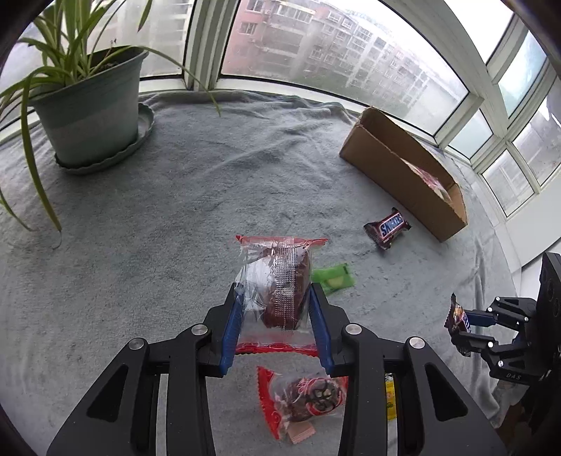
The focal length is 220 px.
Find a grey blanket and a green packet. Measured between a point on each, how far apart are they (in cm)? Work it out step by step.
Grey blanket: pixel (147, 255), depth: about 15.6 cm
Green packet: pixel (336, 277), depth: about 19.6 cm
Gap across the image: about 16.5 cm
Depth gap = 19.6 - 15.6 = 4.0 cm
Total distance = sqrt(gap across the image^2 + depth gap^2) = sqrt(16.5^2 + 4.0^2) = 17.0 cm
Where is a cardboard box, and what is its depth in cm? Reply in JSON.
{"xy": [377, 145], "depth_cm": 26.3}
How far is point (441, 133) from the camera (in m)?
0.603
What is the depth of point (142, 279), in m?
0.145
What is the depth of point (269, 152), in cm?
25.3
